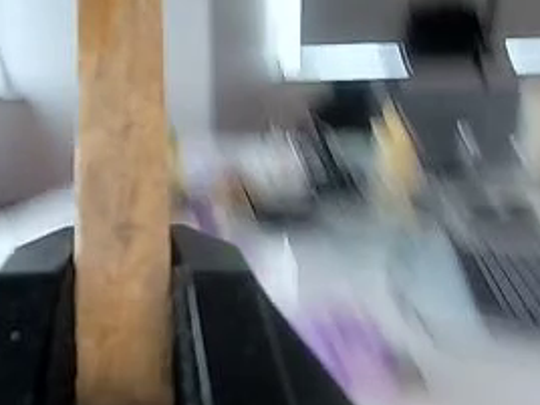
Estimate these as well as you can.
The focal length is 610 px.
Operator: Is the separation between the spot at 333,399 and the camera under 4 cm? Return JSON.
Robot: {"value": false}
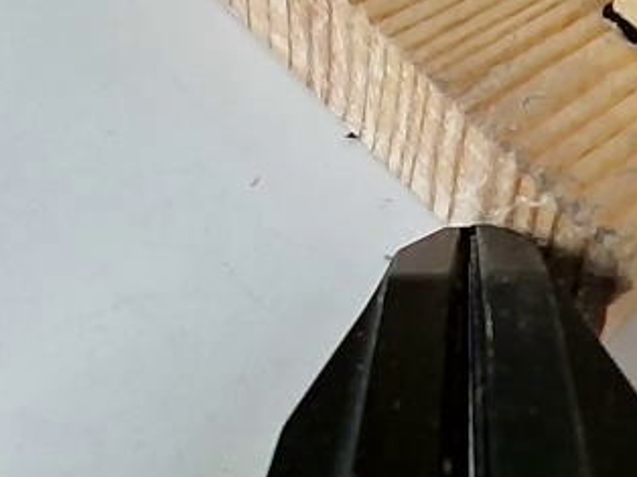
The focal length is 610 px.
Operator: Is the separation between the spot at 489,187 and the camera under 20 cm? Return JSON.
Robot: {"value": true}
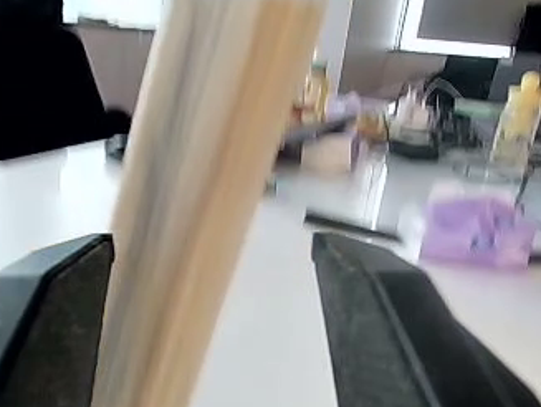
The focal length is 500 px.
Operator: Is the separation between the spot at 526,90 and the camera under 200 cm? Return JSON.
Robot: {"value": true}
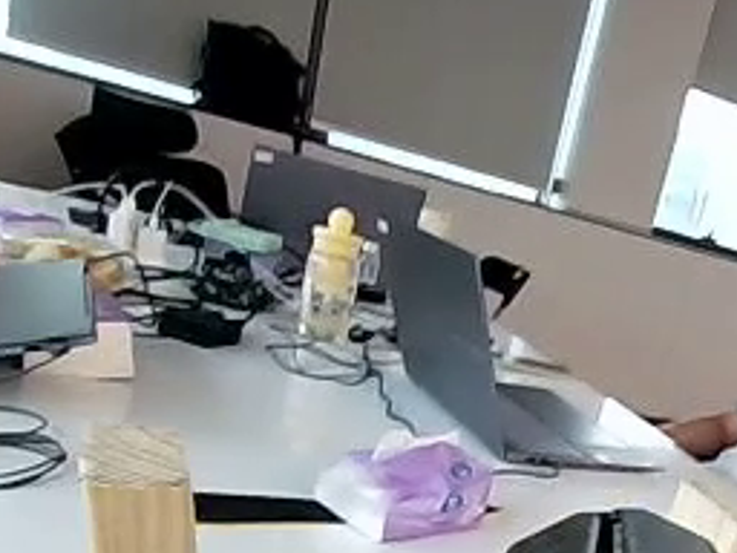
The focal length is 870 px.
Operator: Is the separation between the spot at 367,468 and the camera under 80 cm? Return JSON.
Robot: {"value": true}
